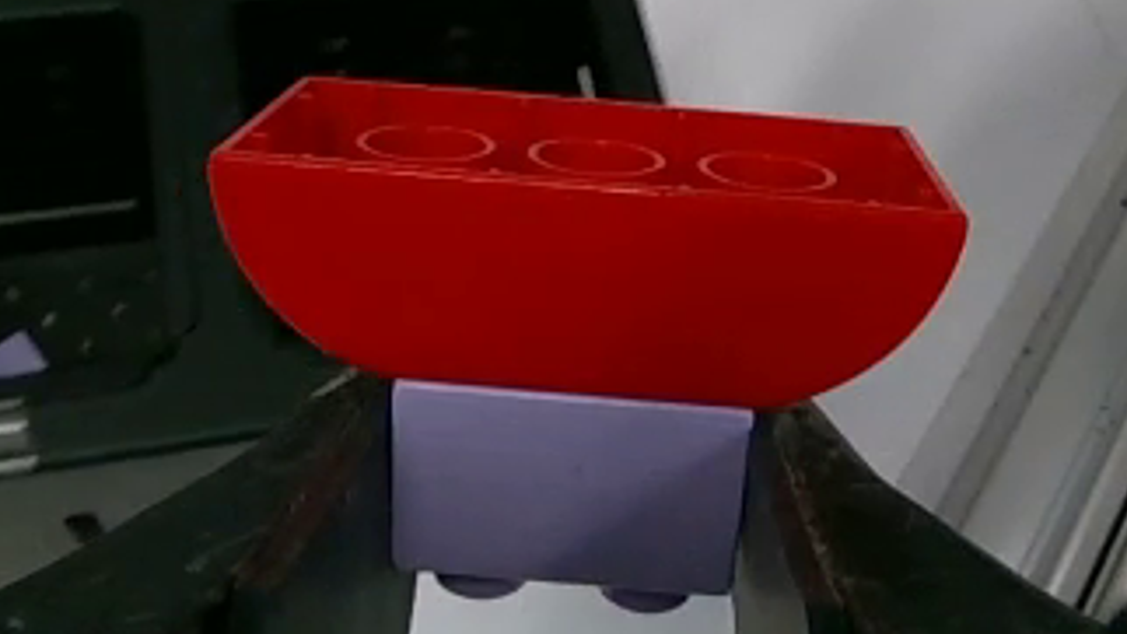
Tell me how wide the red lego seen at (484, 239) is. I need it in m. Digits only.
0.028
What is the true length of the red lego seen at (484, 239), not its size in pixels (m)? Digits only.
0.062
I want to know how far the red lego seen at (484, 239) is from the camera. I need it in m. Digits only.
0.115
